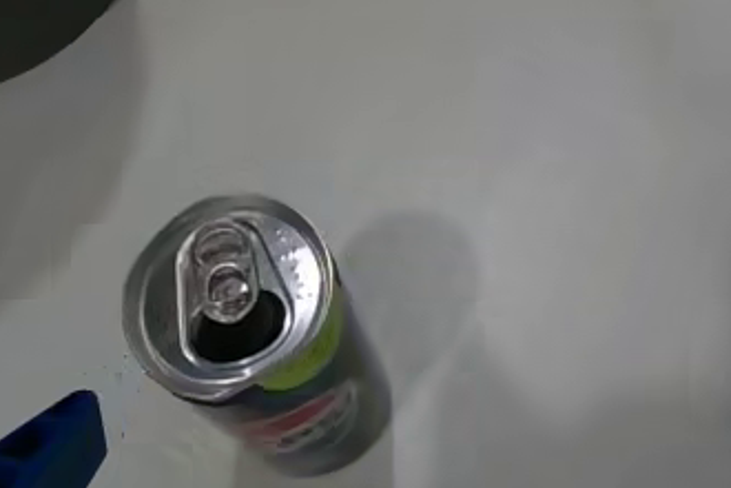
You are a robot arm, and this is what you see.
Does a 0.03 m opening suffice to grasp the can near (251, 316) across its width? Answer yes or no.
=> No.
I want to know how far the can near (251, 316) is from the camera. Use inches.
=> Somewhere near 8 in.
